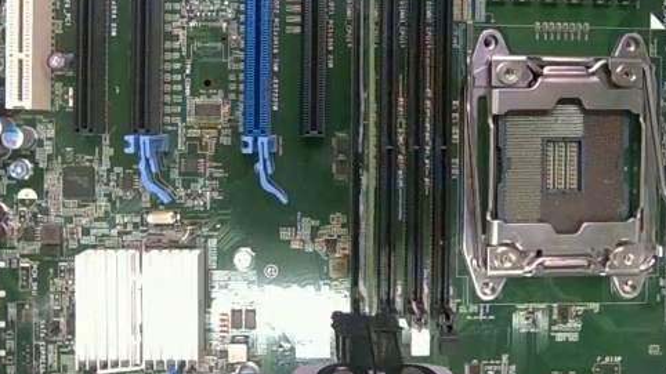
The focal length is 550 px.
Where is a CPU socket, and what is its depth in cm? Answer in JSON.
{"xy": [564, 149], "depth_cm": 21.1}
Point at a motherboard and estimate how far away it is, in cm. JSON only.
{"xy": [422, 57], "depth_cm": 21.0}
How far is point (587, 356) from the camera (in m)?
0.21
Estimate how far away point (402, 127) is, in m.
0.21
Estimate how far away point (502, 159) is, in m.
0.21
